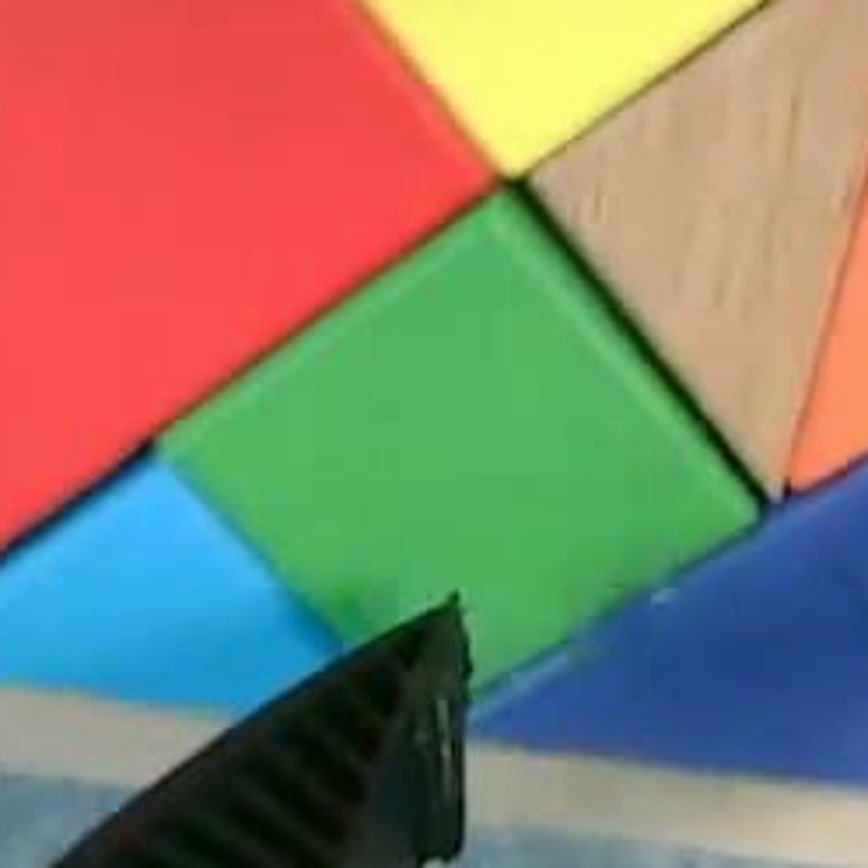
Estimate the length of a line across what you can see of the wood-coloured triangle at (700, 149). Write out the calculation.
Real size ≈ 2.0 cm
Endpoints: (602, 123), (862, 193)
Size in the image = √((862 − 602)² + (193 − 123)²) = 269 px
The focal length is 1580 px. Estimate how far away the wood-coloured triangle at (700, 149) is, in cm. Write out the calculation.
Depth = focal length × real size ÷ size in the image = 1580 × 2.0 ÷ 269 = 11.7 cm
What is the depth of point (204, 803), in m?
0.10
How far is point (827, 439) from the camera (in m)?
0.13
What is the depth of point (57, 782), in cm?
15.5
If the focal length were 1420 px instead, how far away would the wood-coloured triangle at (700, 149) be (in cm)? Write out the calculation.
Depth = focal length × real size ÷ size in the image = 1420 × 2.0 ÷ 269 = 10.6 cm
